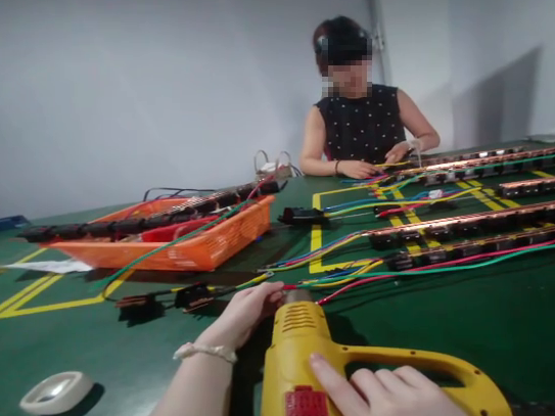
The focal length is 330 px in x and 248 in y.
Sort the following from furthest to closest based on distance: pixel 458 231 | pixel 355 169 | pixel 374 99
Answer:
1. pixel 374 99
2. pixel 355 169
3. pixel 458 231

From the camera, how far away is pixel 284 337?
0.988 ft

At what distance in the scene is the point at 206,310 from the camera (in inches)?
19.67

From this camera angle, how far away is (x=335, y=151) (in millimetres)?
1339

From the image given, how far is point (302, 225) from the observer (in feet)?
2.56

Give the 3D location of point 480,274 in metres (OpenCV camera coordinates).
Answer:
(0.267, 0.114, 0.379)

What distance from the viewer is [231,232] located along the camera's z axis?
67.7 cm

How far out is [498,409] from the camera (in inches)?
7.11

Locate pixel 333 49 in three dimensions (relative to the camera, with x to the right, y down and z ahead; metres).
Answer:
(0.186, -0.642, 1.135)

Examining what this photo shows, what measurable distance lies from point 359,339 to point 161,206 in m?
0.75

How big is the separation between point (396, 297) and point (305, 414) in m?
0.24

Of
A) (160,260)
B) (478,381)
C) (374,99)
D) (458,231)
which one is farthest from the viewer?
(374,99)

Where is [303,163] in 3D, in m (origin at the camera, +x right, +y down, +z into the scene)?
(0.106, -0.220, 1.332)

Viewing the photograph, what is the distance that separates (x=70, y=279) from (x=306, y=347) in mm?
665

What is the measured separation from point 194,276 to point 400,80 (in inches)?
96.82

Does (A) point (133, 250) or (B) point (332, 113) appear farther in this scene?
(B) point (332, 113)

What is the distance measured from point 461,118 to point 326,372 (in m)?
2.92

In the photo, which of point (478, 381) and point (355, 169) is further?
point (355, 169)

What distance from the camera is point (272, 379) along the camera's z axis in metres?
0.25

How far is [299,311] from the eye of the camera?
1.100 ft

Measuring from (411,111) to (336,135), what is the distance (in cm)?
31.3

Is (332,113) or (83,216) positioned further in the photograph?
(83,216)

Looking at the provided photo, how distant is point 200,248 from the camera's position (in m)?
0.61
